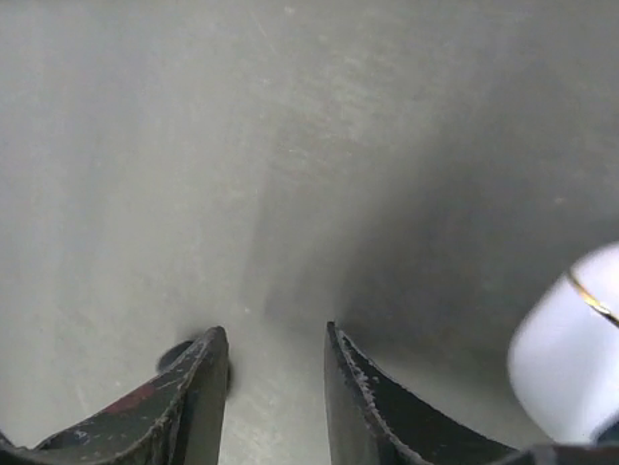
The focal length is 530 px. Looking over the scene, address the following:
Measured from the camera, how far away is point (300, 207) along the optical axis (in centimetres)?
14.8

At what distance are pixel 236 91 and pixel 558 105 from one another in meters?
0.08

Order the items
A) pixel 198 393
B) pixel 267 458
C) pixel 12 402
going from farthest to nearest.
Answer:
pixel 12 402 → pixel 267 458 → pixel 198 393

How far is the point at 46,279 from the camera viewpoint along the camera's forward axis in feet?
0.75

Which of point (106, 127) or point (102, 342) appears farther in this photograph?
point (102, 342)

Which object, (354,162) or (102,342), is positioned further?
(102,342)

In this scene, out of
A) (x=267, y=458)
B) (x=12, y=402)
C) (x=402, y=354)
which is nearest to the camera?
(x=402, y=354)

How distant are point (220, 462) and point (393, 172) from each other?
12.8 centimetres

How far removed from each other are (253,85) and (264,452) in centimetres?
11.9

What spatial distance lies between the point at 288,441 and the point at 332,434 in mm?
56

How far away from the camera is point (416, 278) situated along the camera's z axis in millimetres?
134

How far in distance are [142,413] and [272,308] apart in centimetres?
8.0

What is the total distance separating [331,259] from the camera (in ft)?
0.48

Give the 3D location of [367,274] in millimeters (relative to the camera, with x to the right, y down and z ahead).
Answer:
(15, 11, 141)

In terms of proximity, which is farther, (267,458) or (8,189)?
(8,189)

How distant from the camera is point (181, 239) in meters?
0.18

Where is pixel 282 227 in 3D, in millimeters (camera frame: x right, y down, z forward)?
(-8, -1, 153)

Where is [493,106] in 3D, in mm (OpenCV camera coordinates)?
(40, -27, 117)

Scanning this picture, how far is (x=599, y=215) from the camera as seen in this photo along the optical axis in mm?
110

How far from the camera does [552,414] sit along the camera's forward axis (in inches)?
3.99

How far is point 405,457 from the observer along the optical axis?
62mm

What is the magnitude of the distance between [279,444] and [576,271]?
0.369 feet

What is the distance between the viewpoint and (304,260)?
15.1 cm
